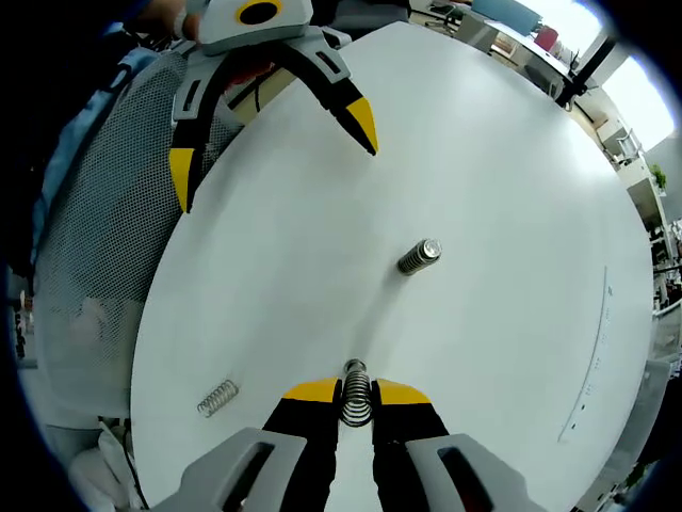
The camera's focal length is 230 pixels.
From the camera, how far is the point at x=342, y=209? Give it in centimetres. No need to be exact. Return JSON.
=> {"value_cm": 19}
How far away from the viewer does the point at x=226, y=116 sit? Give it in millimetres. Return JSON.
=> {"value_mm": 197}
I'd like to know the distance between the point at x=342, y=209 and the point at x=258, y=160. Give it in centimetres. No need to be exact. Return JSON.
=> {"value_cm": 11}
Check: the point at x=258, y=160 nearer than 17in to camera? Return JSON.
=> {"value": true}
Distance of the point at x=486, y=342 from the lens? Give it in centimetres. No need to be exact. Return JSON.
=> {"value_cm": 17}
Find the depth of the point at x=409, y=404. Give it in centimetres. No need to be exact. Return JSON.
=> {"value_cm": 8}
